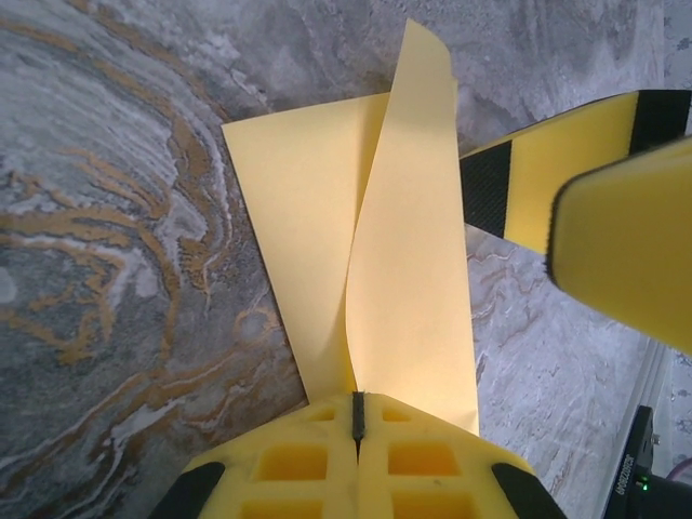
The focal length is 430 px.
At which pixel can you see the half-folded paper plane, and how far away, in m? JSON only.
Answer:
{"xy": [416, 281], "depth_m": 0.113}

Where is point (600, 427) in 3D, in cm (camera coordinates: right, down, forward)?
(17.7, 11.9, 29.8)

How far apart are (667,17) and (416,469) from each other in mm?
574

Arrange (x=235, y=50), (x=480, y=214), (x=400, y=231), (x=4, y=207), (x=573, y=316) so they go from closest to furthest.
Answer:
(x=4, y=207), (x=235, y=50), (x=400, y=231), (x=480, y=214), (x=573, y=316)

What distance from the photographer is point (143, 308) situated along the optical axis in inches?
2.62

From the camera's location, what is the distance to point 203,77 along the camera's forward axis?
0.072m

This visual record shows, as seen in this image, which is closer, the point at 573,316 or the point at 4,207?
the point at 4,207

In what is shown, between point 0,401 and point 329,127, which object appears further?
point 329,127

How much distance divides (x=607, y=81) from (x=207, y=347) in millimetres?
305

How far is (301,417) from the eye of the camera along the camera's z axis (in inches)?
3.06

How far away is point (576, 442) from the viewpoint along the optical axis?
10.00 inches

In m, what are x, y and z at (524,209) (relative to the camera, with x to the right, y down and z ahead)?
(0.052, -0.015, 0.127)

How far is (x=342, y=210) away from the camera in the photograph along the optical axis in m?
0.095

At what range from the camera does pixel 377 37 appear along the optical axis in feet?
0.345

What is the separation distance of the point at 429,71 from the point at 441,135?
0.018 m

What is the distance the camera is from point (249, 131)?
79 millimetres

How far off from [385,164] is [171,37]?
5.4cm

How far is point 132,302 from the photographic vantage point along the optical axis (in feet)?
0.214
